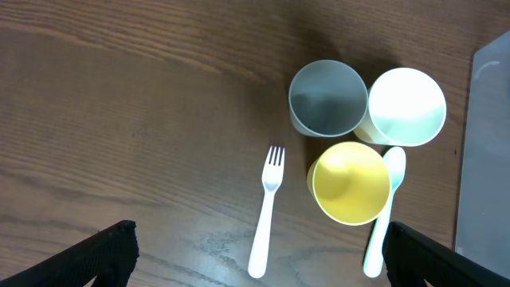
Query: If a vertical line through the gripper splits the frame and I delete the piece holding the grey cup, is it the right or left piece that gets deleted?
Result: right
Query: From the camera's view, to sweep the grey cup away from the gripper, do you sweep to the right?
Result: yes
